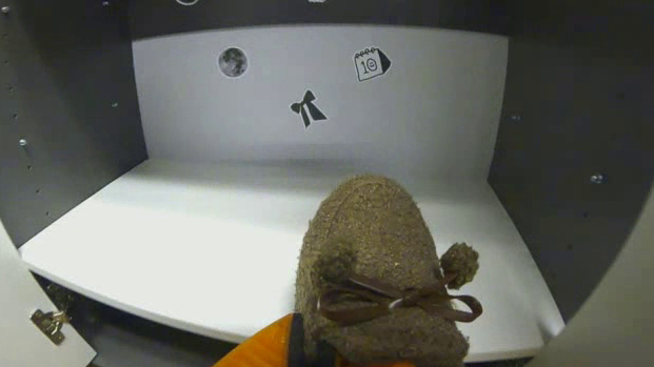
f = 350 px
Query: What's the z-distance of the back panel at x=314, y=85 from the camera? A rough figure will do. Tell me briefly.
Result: Depth: 39 cm.
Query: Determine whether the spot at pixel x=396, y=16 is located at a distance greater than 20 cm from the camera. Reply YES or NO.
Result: YES
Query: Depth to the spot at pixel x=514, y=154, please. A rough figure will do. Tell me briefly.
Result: 32 cm or so.
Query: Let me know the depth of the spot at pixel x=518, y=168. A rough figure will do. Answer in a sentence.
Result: The camera is 31 cm from the spot at pixel x=518, y=168.
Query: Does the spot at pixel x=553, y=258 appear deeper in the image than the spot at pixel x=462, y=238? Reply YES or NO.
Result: NO
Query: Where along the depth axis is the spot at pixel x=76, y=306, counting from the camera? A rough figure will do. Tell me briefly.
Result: 29 cm from the camera.
